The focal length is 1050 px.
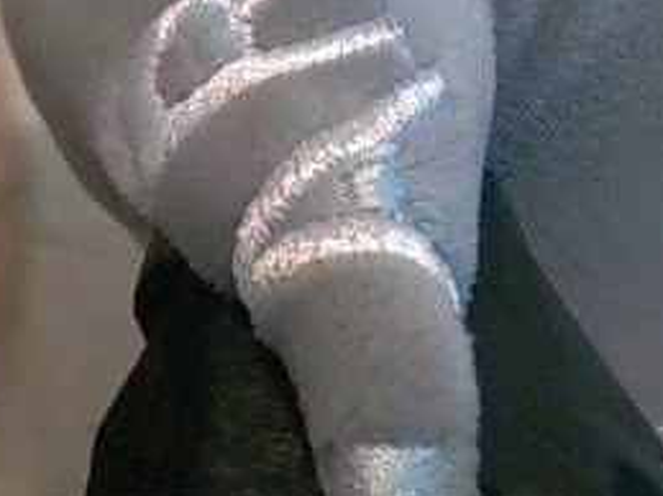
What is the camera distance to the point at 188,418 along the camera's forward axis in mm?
62

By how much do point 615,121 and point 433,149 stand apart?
0.044m

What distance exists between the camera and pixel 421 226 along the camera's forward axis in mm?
66

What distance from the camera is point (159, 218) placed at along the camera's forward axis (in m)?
0.073

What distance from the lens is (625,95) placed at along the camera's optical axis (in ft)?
0.352

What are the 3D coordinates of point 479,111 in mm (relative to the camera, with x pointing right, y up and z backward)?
(11, 10, -78)

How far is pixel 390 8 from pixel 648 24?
0.042 metres

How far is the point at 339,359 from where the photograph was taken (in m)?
0.061

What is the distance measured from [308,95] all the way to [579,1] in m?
0.048

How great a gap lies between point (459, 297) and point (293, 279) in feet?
0.035

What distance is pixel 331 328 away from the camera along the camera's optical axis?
2.43 inches

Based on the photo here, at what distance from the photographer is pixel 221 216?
68 millimetres

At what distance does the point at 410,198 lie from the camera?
67 millimetres

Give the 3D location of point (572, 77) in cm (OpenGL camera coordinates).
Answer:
(2.4, 1.7, -10.7)

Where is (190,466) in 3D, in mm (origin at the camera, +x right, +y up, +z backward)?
(-8, -12, -61)

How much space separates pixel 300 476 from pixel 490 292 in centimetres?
1.7

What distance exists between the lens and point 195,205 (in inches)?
2.73
